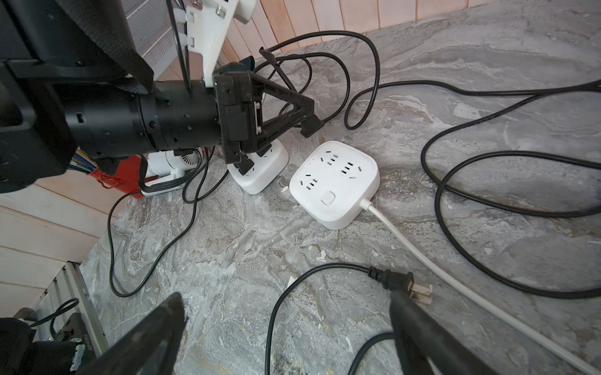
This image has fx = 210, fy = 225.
### I want to know how far the point at (x=508, y=227) is from the camera. A rough figure will do.
~8 inches

### I want to know how far the white power strip seen at (x=334, y=183) is from the camera. A rough figure will do.
~10 inches

### I want to know how far the loose black plug seen at (x=397, y=282) is from the camera. A rough figure will do.
~8 inches

